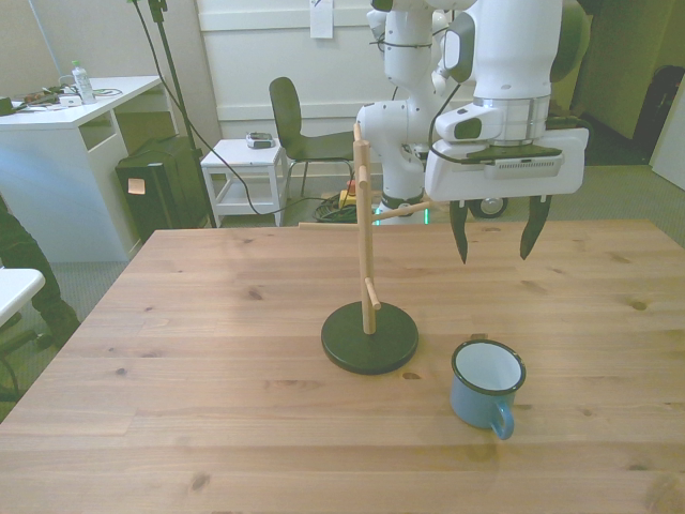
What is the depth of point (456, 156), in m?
0.518
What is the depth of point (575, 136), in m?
0.505
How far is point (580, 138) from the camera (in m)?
0.506
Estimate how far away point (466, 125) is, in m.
0.485
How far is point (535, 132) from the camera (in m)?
0.481
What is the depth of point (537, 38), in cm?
43.3
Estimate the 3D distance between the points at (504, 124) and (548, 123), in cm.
7.6
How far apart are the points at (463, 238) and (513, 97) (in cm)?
18.7
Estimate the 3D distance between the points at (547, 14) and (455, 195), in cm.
21.3
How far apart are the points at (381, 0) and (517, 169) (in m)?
0.510
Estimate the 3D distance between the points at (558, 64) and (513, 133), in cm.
13.9
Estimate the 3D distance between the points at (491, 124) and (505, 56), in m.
0.071
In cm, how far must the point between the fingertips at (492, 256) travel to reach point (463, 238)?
6.1
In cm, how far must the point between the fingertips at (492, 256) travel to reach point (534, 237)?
6.1
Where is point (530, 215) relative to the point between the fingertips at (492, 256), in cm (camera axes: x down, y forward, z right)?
-5.5, -4.0, 3.6
